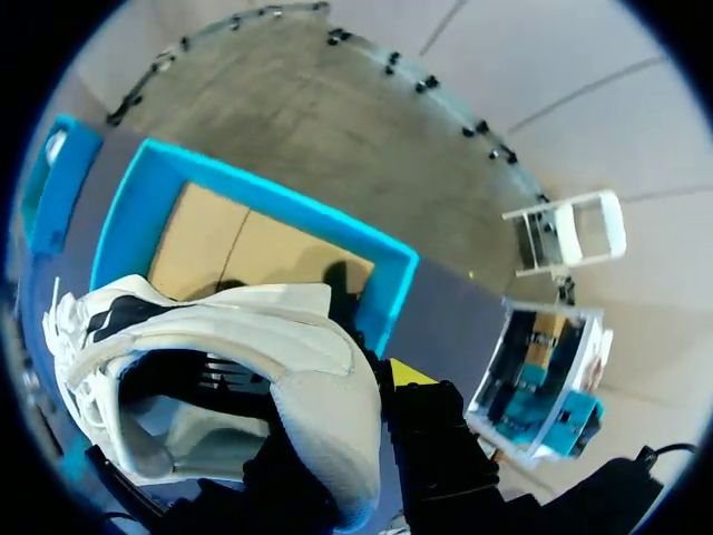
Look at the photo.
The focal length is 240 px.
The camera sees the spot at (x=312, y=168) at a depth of 1.10 metres.
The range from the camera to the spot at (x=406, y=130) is 1.24 metres.
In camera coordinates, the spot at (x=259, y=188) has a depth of 0.20 metres.
